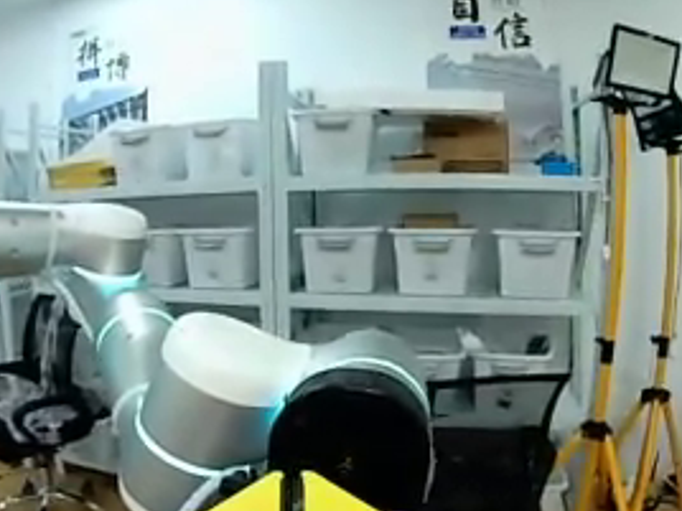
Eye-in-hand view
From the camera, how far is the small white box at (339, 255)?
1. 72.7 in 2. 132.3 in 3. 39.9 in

1. 72.7 in

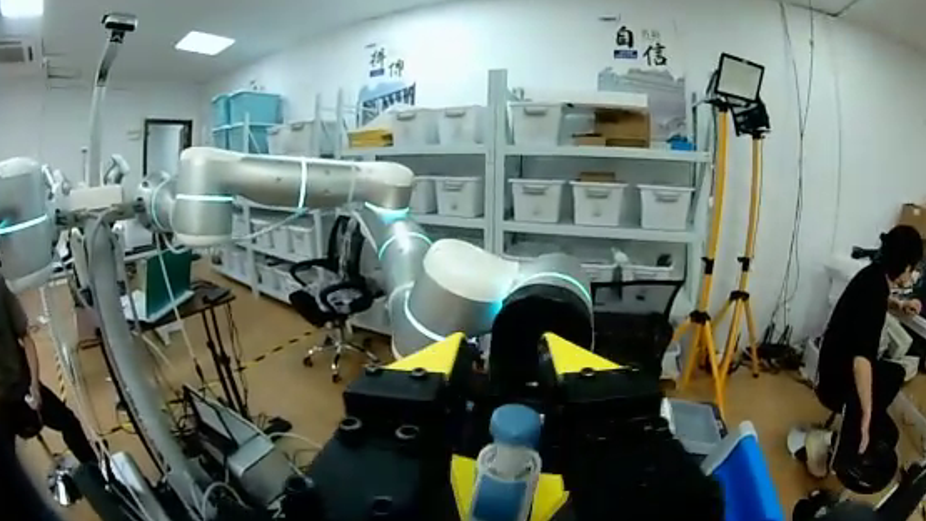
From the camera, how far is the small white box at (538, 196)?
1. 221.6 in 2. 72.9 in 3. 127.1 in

2. 72.9 in

